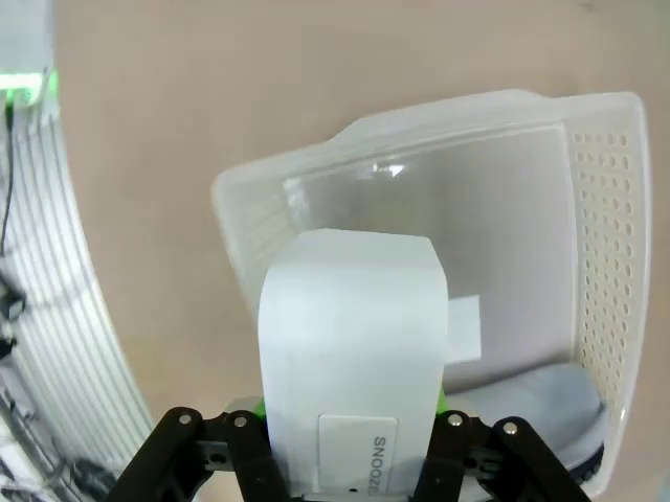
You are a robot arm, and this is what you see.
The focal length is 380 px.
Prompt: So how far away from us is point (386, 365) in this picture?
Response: approx. 83mm

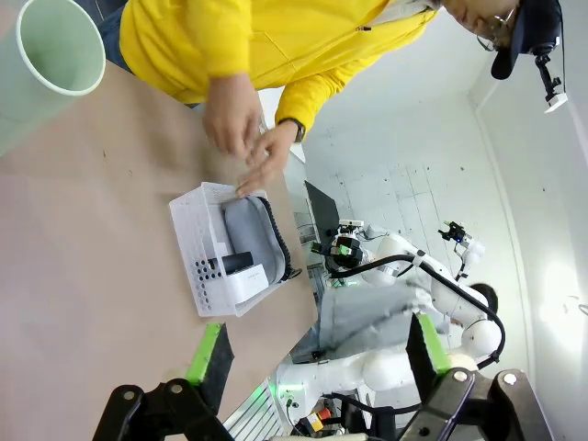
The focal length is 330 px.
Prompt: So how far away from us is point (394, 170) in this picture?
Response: approx. 3481mm

